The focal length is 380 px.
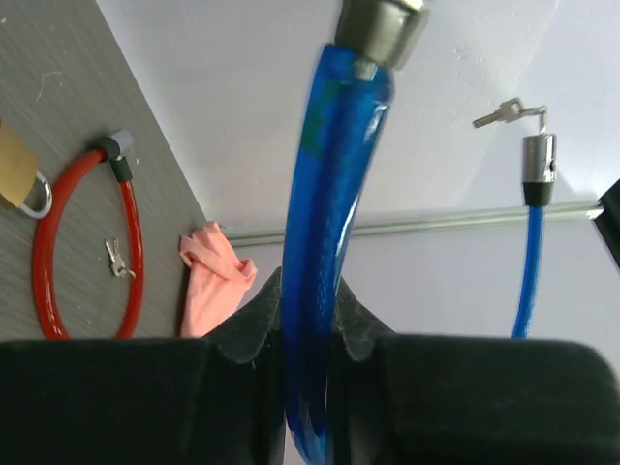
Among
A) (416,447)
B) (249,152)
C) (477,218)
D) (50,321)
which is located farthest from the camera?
(477,218)

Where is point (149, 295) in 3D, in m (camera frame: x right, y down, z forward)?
(-0.208, 0.080, 0.490)

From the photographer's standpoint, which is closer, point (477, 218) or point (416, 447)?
point (416, 447)

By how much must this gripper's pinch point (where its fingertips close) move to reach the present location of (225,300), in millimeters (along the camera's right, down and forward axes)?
(-150, 102, 527)

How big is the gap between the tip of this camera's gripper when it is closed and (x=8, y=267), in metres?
0.24

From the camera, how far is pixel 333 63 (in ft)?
0.24

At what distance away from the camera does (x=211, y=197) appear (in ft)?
2.62

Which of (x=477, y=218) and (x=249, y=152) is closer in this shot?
(x=249, y=152)

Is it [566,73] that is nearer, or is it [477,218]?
[566,73]

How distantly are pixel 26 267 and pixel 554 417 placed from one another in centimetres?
34.5

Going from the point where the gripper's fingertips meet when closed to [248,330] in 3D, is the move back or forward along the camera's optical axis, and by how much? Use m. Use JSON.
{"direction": "back", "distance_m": 0.064}

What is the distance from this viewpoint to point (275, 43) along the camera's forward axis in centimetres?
51.6

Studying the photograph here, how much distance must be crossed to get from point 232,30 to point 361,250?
1.856 ft

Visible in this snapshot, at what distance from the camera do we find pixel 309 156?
0.254ft

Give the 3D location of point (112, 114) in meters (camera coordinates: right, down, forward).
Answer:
(-0.230, -0.139, 0.438)

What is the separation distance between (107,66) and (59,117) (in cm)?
13.0

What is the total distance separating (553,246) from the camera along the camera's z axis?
0.89 meters

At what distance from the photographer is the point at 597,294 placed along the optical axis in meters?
0.83

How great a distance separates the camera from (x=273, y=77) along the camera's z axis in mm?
562

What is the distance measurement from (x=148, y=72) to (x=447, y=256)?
2.354 ft

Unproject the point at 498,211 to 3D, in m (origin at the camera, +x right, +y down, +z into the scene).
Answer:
(0.460, -0.055, 0.926)

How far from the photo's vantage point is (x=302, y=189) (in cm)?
8.0

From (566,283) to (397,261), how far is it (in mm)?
378

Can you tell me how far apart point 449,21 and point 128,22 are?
421mm

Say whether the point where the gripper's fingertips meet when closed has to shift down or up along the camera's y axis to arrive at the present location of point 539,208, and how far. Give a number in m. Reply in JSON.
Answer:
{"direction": "up", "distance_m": 0.038}

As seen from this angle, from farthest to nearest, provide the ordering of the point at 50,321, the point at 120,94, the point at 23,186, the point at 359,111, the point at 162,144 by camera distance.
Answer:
the point at 162,144 > the point at 120,94 > the point at 50,321 > the point at 23,186 > the point at 359,111

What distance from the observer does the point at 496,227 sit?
92.8 centimetres
